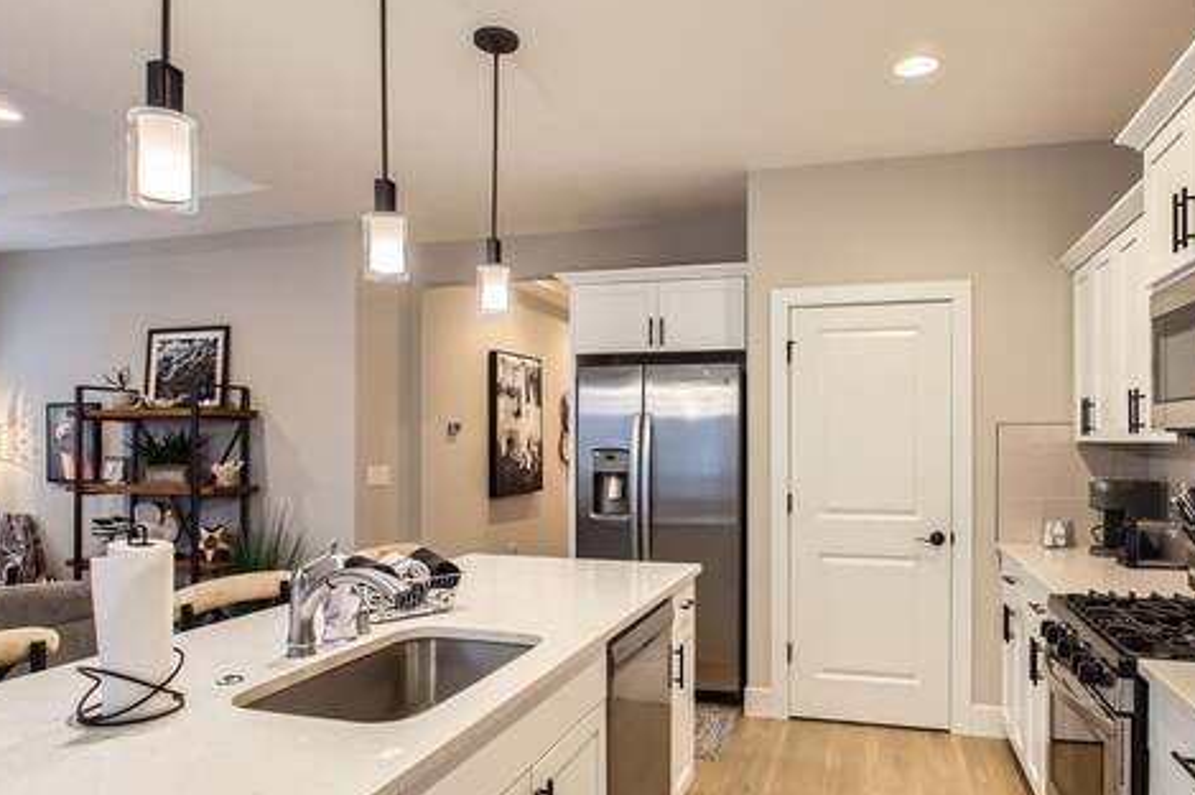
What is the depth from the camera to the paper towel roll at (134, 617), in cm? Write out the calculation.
Edge pixels: (117, 542), (124, 710)
Real size across the view ≈ 27.8 cm
Size in the image = √((124 − 117)² + (710 − 542)²) = 168 px
Focal length ≈ 770 px
Distance = focal length × real size ÷ size in the image = 770 × 27.8 ÷ 168 = 127.4 cm
